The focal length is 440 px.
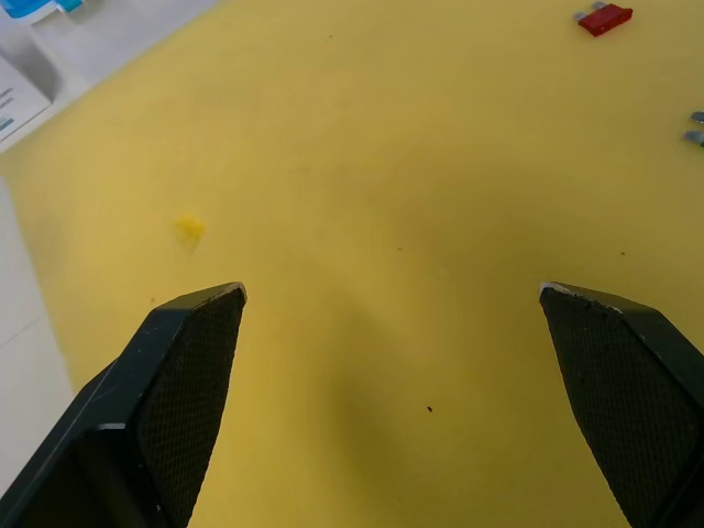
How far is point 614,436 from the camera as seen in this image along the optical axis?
0.073m

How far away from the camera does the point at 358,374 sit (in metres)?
0.138

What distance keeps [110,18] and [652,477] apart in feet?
1.272

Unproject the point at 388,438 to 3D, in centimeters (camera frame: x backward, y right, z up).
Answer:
(-12.2, 1.1, -5.0)

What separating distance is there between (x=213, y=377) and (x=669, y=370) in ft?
0.242

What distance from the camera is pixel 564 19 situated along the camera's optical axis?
21.3cm

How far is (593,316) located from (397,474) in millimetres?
65

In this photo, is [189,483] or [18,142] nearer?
[189,483]

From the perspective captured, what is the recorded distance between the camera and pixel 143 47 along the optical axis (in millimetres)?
327

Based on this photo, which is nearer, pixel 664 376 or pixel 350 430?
pixel 664 376

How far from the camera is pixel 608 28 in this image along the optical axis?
0.649 feet

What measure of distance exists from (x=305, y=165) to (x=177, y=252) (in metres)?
0.076

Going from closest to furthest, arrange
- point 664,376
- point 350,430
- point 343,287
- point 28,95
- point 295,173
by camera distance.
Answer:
point 664,376, point 350,430, point 343,287, point 295,173, point 28,95

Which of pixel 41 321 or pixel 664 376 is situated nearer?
pixel 664 376

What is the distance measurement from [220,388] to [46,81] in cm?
34.0

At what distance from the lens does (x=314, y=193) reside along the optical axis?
20.3 centimetres

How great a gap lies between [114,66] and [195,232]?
0.197m

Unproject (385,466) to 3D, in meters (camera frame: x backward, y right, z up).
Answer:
(-0.115, 0.010, -0.055)

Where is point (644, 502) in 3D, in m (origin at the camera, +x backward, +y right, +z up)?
(-0.066, 0.046, -0.037)

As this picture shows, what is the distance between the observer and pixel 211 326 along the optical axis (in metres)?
0.081

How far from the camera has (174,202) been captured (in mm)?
234

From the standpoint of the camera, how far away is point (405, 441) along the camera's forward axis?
0.119m

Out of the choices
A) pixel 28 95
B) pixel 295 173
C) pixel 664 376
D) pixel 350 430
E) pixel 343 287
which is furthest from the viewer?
pixel 28 95
